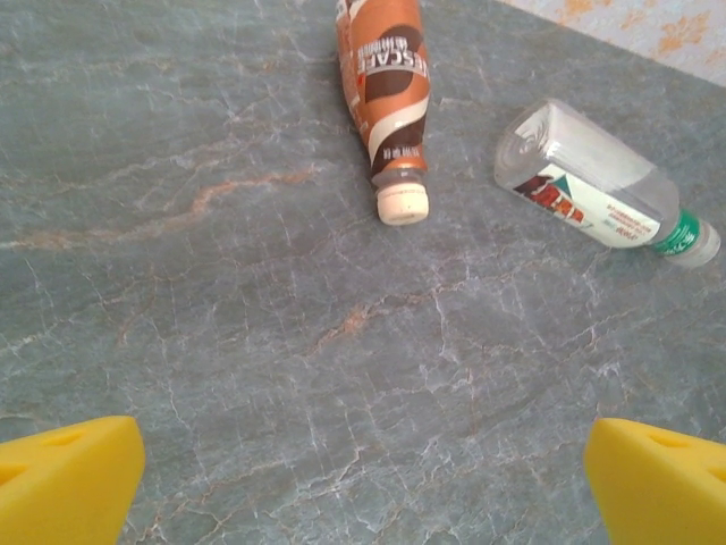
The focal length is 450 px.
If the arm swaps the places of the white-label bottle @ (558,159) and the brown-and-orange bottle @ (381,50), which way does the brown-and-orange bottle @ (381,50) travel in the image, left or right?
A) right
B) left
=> A
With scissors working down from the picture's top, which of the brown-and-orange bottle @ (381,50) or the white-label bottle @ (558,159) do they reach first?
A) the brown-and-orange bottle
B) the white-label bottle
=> A
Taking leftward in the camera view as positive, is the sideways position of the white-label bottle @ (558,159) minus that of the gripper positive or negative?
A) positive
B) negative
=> B
